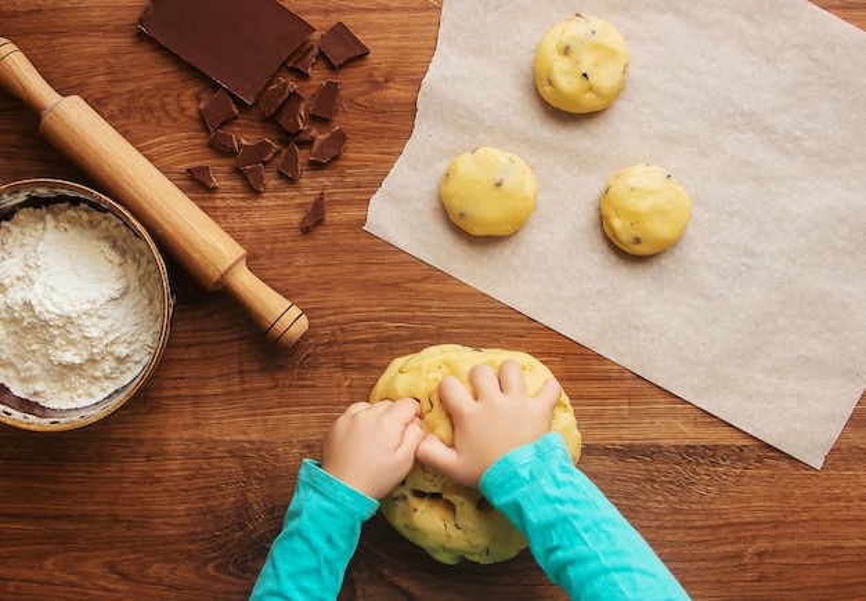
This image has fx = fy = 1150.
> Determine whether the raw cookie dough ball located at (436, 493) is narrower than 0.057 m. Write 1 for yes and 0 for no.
0
